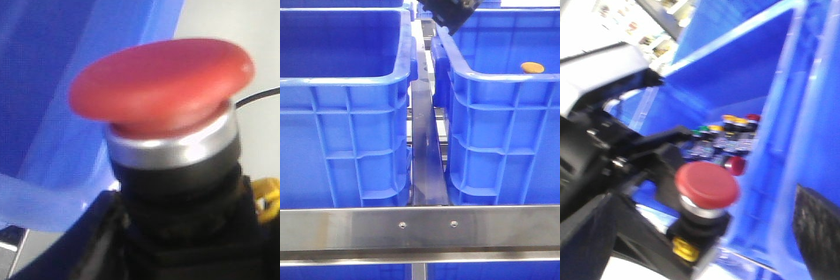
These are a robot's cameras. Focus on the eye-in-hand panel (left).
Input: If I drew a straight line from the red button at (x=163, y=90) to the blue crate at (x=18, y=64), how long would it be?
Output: 27.7 cm
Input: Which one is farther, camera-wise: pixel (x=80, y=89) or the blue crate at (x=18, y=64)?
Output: the blue crate at (x=18, y=64)
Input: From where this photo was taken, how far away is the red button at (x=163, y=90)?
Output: 8.2 cm
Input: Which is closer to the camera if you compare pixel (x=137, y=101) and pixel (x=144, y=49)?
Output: pixel (x=137, y=101)
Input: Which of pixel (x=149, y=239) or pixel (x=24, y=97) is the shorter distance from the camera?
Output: pixel (x=149, y=239)
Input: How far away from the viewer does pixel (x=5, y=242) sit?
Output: 29.1 cm
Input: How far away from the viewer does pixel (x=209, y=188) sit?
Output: 9.4 cm
